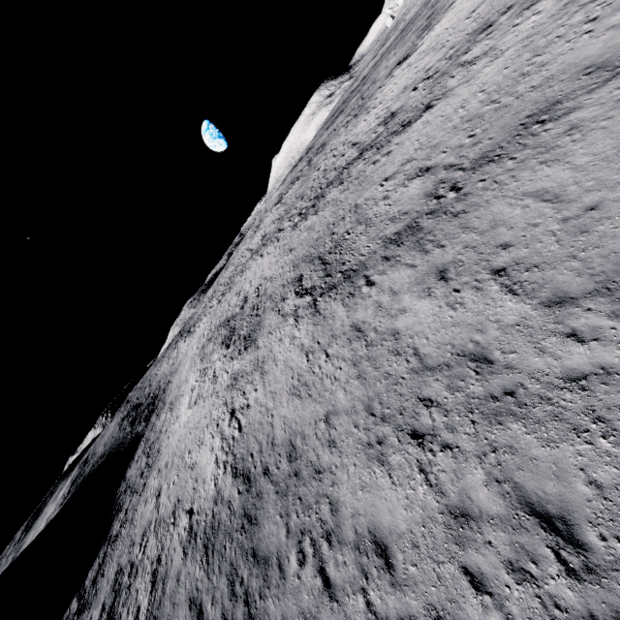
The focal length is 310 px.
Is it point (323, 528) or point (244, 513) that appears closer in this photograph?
point (323, 528)

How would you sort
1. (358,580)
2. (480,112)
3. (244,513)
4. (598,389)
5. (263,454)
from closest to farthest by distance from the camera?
(598,389) < (358,580) < (244,513) < (263,454) < (480,112)

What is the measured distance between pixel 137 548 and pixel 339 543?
19.1 metres

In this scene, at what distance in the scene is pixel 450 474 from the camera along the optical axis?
25.8ft

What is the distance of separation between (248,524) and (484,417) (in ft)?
34.1

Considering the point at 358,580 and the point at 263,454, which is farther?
the point at 263,454

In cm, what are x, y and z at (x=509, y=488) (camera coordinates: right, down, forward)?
(437, 392, 680)

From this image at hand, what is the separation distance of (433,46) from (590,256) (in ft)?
102

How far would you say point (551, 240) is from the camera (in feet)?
30.1

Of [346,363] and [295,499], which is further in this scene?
[346,363]

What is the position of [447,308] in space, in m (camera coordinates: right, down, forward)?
(4.80, -0.05, 10.86)

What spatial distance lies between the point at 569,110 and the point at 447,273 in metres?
7.24

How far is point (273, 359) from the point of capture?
64.3 feet

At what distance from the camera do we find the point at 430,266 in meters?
12.7

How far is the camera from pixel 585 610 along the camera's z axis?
5.15m

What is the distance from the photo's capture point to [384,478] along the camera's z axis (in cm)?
919

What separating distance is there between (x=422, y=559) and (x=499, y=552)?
5.87ft

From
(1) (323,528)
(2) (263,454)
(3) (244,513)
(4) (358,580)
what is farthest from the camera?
(2) (263,454)

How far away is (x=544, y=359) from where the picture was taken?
7.64 metres

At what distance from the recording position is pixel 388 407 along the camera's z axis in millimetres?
10469

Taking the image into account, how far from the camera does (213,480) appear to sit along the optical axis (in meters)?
17.1

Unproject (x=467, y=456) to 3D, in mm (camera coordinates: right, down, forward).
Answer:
(3953, 3686, 7785)

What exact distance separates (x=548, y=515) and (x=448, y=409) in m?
3.10
